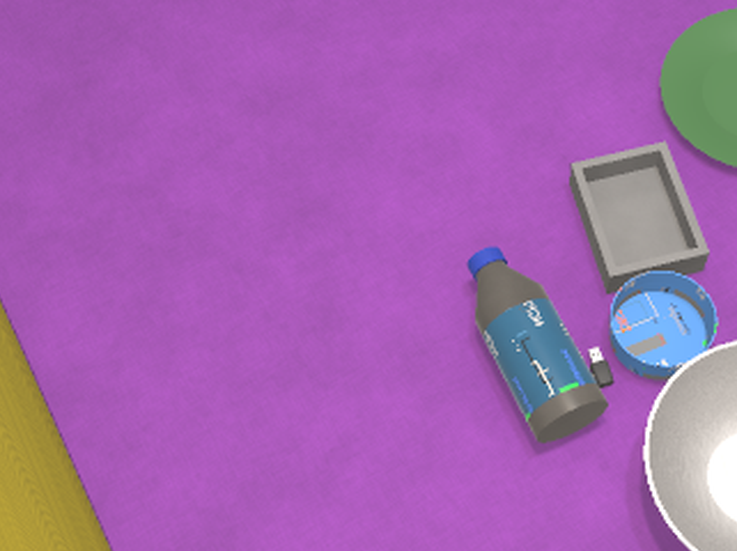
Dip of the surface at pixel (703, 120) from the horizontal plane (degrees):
17°
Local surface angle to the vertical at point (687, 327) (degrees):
89°
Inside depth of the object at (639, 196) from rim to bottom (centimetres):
2.4 cm
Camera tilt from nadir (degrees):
28°
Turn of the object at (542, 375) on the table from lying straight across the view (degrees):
68°
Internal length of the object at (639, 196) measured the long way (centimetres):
9.6 cm
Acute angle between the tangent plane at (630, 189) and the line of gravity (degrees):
90°
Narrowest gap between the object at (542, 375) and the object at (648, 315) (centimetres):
3.1 cm
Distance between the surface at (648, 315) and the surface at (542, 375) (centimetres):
12.8 cm
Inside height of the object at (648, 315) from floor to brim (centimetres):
3.1 cm
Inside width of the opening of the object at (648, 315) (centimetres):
8.0 cm
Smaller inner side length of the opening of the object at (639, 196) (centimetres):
6.8 cm
